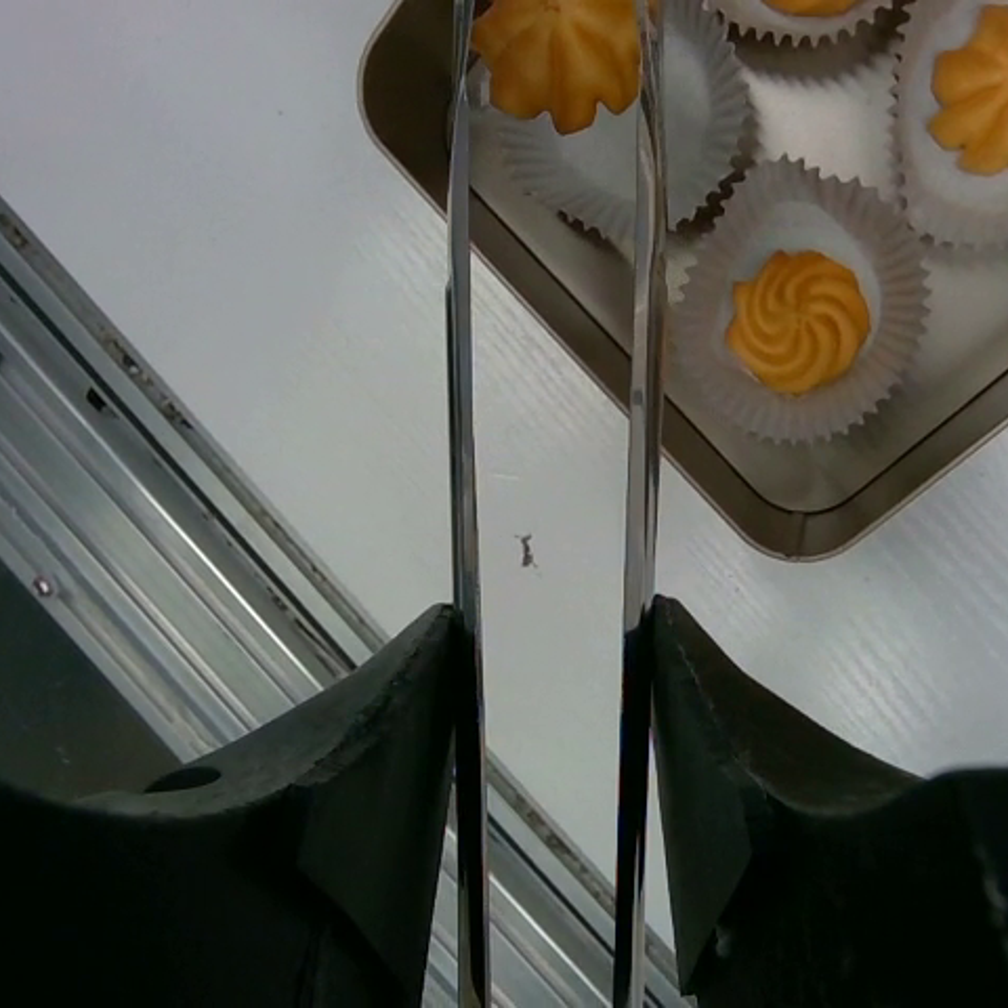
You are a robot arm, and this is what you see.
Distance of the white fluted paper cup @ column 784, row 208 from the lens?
23.9 centimeters.
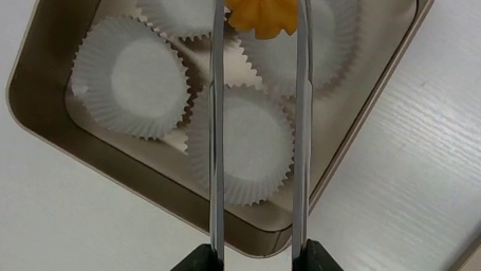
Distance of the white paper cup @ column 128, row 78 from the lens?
27.5 centimeters.
